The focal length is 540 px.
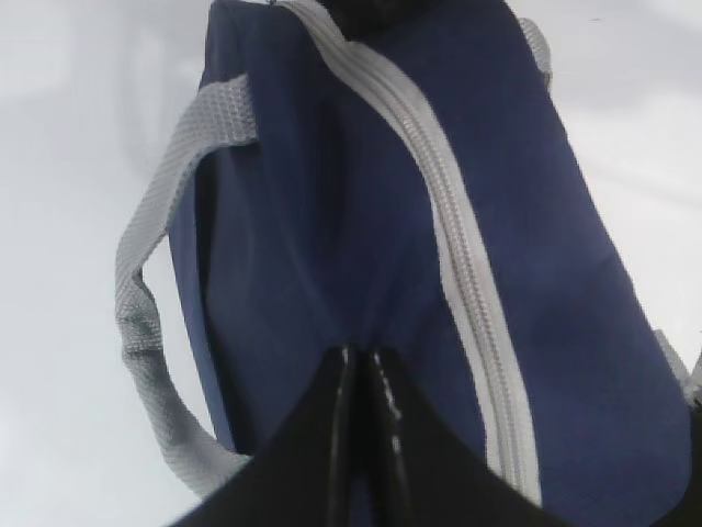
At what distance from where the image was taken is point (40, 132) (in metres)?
0.382

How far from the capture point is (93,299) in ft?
1.181

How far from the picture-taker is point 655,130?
39.9cm

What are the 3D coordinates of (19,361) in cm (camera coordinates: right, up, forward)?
(-21.4, -7.5, 35.1)

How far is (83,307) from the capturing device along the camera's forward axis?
0.359 m

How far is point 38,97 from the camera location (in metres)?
0.387

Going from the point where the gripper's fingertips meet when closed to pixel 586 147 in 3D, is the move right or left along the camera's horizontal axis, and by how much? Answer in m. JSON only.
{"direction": "right", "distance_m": 0.168}

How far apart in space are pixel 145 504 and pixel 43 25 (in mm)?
341

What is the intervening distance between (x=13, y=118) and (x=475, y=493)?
16.63 inches

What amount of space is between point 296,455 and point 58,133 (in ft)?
1.243

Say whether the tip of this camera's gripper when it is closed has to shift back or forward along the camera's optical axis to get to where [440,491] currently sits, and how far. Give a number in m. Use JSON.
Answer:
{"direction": "back", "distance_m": 0.053}

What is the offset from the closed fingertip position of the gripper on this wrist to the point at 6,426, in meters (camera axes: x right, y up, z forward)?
(-0.220, -0.082, 0.223)

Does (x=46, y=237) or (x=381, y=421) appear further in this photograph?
(x=46, y=237)

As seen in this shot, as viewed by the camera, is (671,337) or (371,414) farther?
(671,337)

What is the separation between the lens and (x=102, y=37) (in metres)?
0.398

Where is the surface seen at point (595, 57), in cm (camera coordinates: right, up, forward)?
(18.3, 14.1, 40.9)

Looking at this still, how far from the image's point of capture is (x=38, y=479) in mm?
338

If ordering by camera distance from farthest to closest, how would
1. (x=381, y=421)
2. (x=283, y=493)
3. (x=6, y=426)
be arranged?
(x=6, y=426), (x=381, y=421), (x=283, y=493)

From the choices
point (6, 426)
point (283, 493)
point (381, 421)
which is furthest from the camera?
point (6, 426)

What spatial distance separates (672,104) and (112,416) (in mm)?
448

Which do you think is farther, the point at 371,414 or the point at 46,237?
the point at 46,237

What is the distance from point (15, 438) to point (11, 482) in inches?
1.03

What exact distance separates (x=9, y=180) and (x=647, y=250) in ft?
1.458

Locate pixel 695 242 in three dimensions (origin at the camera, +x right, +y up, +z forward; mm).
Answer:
(242, 3, 383)

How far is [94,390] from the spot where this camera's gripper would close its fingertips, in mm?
289

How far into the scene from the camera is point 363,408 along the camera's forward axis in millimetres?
105

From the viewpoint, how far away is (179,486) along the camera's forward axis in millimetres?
339
